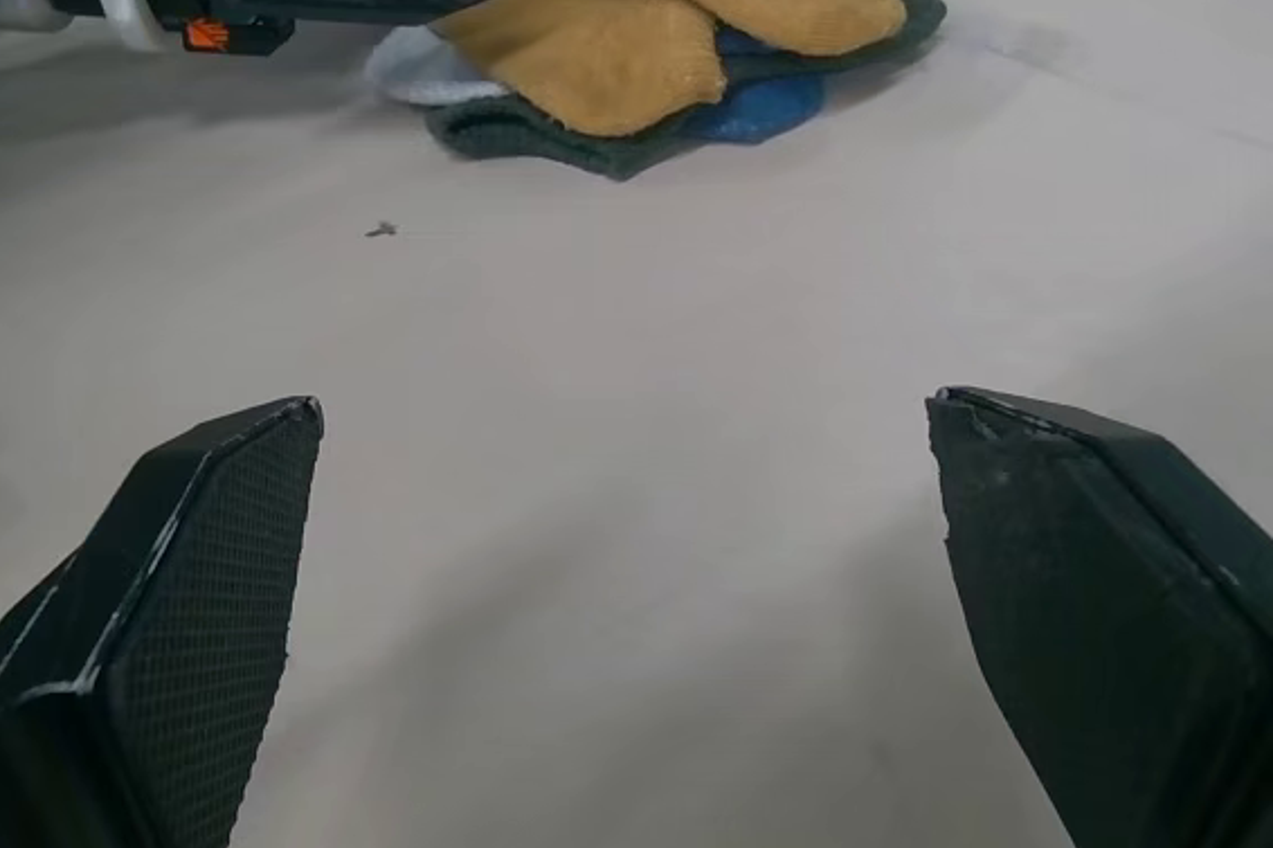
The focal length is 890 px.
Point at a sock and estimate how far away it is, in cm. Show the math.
Position in the image: (414, 68)
Edge pixels: (413, 105), (457, 51)
Size in pixels = sqrt((457 - 413)**2 + (105 - 51)**2) = 70 px
Real size ~ 2.4 cm
Distance = focal length * real size / size in pixels = 890 * 2.4 / 70 = 30.5 cm
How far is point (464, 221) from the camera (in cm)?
24.8
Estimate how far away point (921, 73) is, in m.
0.286
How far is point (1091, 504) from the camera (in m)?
0.070
